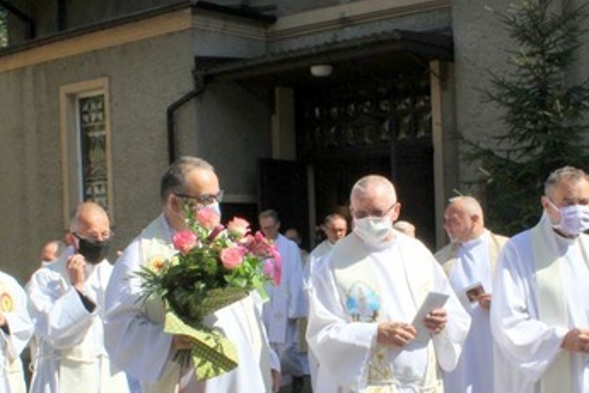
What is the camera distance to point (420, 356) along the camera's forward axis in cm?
502

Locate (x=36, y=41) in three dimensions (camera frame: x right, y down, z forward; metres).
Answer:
(-3.87, -2.31, 16.95)

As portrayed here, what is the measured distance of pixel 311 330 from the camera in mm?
5119

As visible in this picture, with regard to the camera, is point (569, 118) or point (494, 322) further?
point (569, 118)

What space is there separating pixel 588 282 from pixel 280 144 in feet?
33.6

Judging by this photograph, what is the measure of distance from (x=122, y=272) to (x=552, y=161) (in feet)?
23.1

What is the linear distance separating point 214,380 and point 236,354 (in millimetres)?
169

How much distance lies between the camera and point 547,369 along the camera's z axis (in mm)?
5253

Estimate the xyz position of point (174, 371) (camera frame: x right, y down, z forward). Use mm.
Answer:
(-542, 794, 4997)

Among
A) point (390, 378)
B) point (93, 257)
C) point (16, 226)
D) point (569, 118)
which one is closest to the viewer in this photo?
point (390, 378)

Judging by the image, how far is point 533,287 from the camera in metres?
5.44

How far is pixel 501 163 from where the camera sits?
37.8 ft

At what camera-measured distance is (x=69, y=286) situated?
607 centimetres

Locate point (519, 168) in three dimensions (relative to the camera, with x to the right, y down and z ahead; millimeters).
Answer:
(2317, -288, 11354)

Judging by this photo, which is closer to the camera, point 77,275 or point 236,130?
point 77,275

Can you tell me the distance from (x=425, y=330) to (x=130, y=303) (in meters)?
1.35

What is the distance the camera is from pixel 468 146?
12.8 metres

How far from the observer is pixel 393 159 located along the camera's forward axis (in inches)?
539

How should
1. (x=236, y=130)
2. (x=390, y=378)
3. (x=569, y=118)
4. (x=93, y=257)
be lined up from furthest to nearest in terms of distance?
(x=236, y=130)
(x=569, y=118)
(x=93, y=257)
(x=390, y=378)

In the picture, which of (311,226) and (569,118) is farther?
(311,226)

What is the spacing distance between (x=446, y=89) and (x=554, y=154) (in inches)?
97.5

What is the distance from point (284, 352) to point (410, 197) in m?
2.59

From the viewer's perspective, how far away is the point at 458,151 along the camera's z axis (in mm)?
13307
